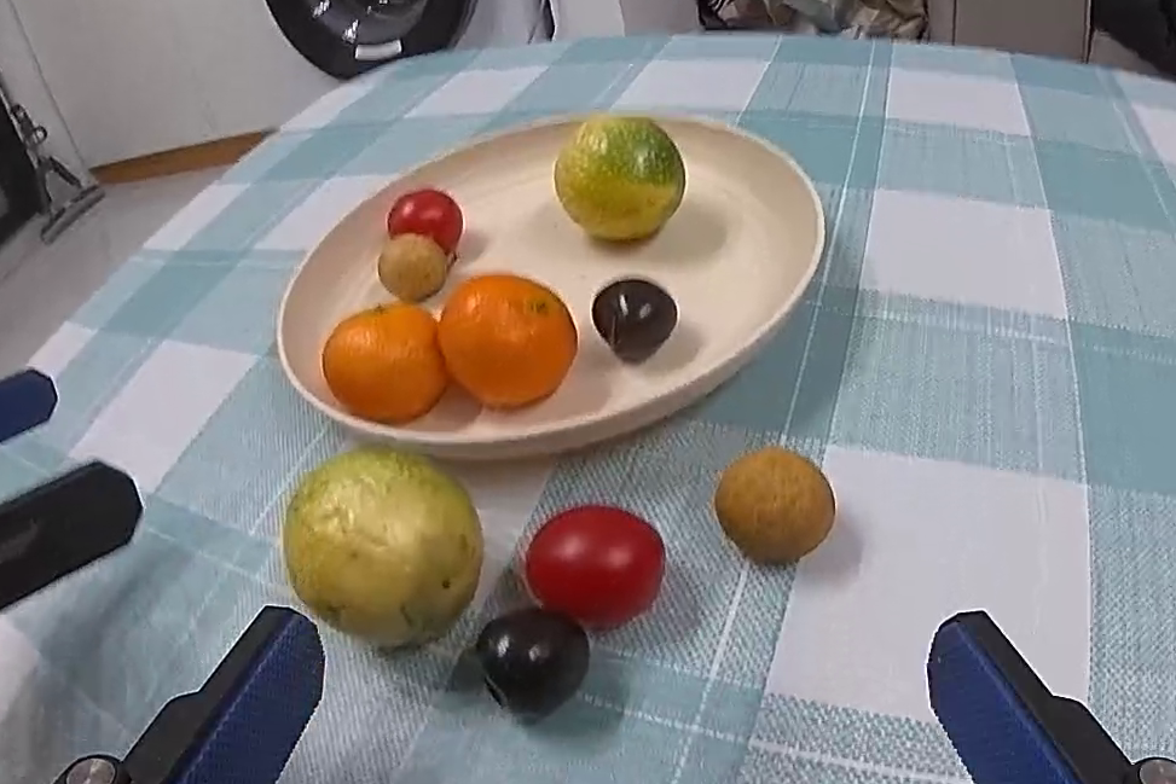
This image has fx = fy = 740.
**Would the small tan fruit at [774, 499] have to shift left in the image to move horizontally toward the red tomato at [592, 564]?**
yes

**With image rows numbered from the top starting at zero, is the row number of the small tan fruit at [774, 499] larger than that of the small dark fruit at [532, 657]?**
no

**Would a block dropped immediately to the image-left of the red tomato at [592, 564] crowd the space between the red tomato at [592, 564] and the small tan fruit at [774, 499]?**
no

